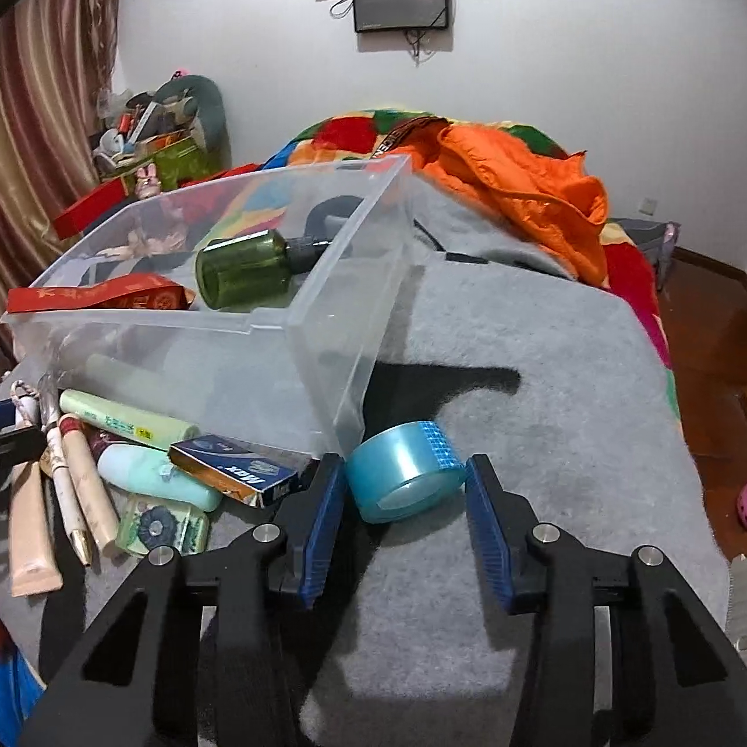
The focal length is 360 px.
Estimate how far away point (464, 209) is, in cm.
39.1
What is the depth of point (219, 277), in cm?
18.9
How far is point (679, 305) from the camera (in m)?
1.253
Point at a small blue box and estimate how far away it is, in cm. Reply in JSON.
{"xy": [234, 468], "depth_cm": 11.8}
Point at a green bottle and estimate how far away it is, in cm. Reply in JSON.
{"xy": [246, 270], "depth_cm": 19.0}
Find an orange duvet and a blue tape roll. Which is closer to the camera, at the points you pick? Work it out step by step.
Orange duvet: pixel (526, 183), depth ≈ 38.6 cm
Blue tape roll: pixel (403, 465), depth ≈ 10.5 cm
Comparison: 10.5 < 38.6
Closer to the camera: blue tape roll
